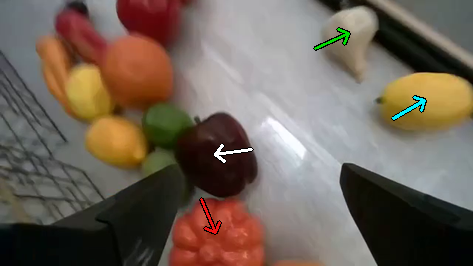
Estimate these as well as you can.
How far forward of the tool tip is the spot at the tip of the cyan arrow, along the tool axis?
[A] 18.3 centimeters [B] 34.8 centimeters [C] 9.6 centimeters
C
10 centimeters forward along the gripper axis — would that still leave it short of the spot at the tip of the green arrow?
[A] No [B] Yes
B
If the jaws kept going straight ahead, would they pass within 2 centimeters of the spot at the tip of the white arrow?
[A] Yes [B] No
B
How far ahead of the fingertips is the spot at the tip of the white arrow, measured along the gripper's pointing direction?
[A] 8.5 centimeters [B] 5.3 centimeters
A
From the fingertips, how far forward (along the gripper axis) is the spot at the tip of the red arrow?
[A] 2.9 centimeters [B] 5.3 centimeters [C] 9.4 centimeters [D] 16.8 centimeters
B
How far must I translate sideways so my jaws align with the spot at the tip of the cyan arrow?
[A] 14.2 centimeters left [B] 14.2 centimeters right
B
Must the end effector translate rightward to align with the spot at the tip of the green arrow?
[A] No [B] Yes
B
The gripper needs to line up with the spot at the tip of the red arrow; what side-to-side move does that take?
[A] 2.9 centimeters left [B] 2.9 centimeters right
A
